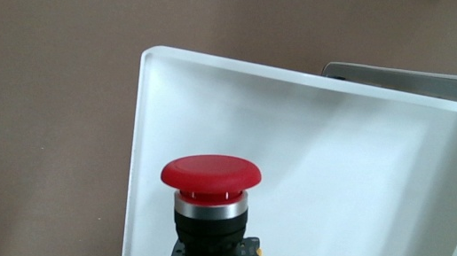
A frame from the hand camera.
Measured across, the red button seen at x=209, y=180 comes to 3.8 cm.
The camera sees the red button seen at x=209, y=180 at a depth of 12.8 cm.
